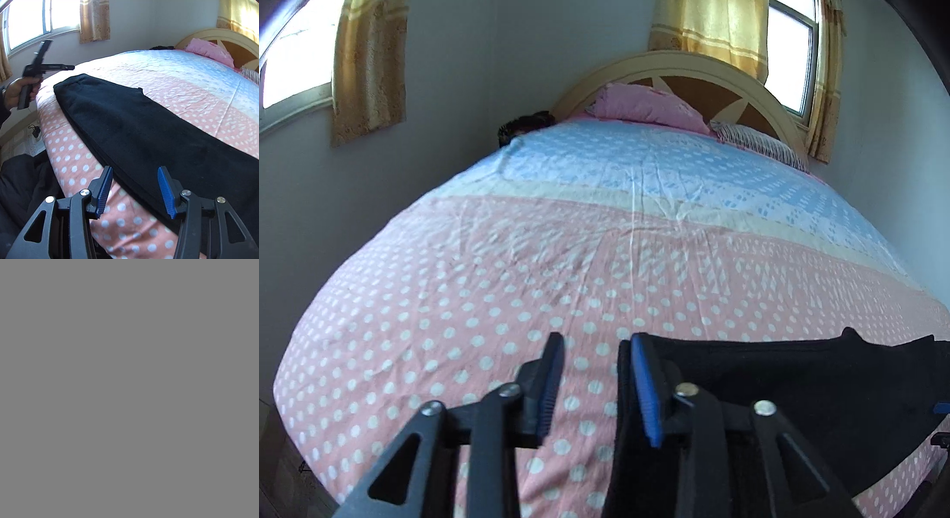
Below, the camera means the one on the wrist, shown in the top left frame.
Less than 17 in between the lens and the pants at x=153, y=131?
yep

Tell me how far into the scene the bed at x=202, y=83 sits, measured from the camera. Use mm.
roughly 375 mm

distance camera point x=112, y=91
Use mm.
roughly 295 mm

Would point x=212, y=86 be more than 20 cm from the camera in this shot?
yep

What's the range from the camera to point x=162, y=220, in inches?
roughly 4.2 in

